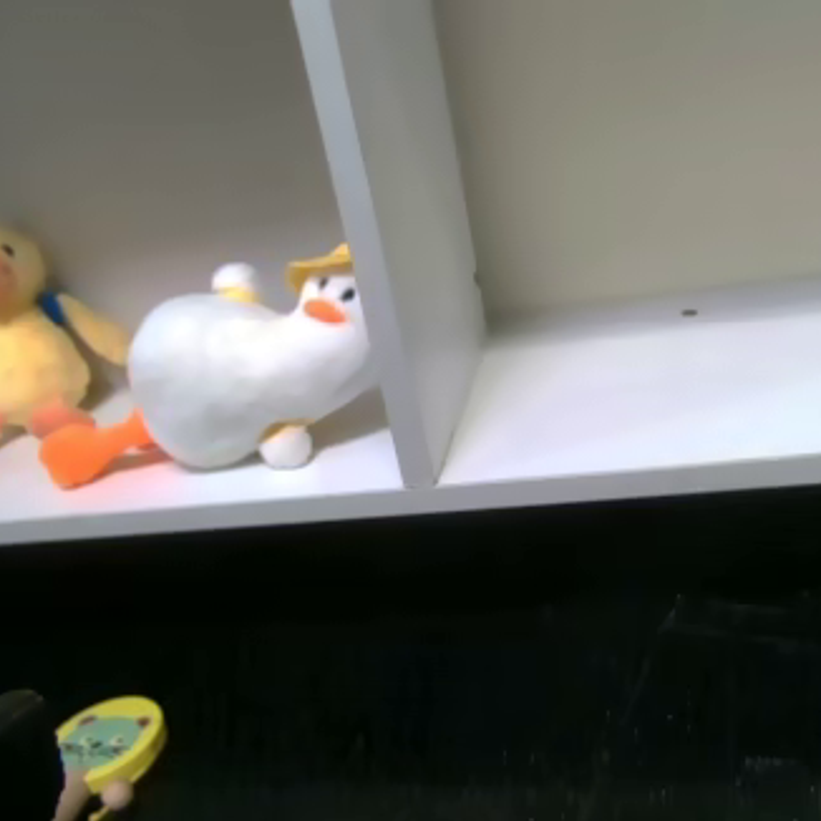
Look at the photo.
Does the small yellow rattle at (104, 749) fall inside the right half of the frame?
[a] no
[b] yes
a
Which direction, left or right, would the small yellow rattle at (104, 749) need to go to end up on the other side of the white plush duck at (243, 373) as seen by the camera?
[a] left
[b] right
b
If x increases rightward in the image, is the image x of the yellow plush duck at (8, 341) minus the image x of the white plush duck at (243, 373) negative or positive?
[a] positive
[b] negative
b
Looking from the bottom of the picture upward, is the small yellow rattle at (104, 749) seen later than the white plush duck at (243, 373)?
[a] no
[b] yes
a
